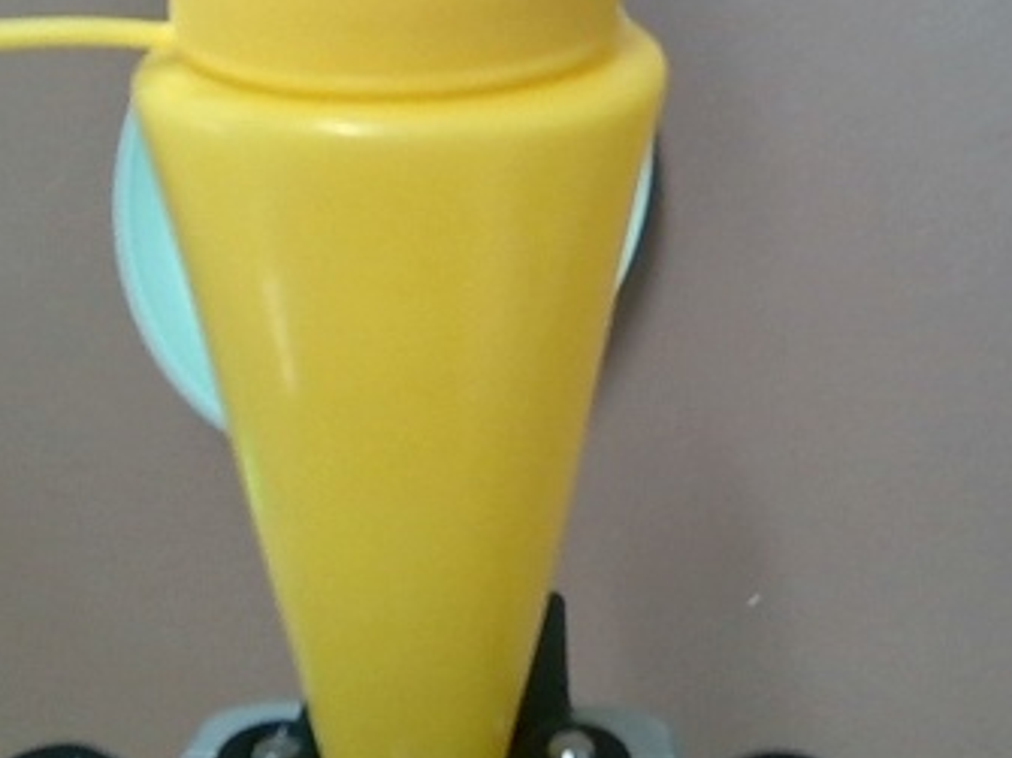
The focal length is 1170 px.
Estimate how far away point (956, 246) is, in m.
0.347
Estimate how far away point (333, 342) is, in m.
0.080
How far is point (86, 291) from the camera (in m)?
0.455
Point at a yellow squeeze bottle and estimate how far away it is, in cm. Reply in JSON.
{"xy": [397, 101], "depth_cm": 7.6}
